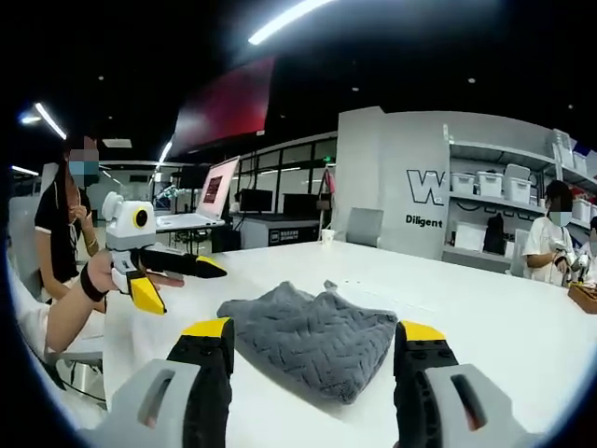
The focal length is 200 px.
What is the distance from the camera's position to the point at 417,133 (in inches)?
87.54

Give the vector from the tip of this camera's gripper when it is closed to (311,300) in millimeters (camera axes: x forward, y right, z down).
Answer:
(214, -9, 65)

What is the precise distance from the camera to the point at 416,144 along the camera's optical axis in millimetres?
2259

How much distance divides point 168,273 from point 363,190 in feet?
8.625

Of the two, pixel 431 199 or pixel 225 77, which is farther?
pixel 431 199

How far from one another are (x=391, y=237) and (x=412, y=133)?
1.560 meters

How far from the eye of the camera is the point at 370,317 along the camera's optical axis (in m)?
0.260

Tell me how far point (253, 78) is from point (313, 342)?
0.787 metres

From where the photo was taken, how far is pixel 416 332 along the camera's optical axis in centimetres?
8.6

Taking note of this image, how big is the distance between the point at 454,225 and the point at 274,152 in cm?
426.6

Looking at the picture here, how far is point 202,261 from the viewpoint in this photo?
0.789 feet

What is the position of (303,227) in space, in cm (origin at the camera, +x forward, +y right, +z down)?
(275.6, -8.4, -8.1)

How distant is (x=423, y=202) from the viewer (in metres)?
2.290

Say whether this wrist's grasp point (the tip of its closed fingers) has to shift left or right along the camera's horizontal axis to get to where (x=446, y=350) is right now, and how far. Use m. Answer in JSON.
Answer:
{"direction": "right", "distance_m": 0.051}

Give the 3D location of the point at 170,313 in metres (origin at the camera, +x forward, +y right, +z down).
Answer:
(0.278, -0.260, 0.149)

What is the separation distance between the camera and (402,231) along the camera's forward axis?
2.517 meters

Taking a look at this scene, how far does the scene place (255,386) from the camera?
0.566 ft

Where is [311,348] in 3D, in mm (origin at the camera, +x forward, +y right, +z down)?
(196, 2, 130)

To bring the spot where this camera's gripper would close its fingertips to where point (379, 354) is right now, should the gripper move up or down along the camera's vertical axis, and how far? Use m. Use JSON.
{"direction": "down", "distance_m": 0.088}

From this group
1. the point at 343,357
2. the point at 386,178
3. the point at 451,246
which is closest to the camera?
the point at 343,357

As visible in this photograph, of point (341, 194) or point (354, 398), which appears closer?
point (354, 398)

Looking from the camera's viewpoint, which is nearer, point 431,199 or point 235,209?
point 431,199

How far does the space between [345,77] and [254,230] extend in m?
2.281

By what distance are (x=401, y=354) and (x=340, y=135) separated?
10.292ft

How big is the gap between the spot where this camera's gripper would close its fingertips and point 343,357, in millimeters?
96

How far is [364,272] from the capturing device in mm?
646

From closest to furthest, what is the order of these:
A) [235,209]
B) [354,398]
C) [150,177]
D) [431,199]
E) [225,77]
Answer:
[354,398], [225,77], [431,199], [235,209], [150,177]
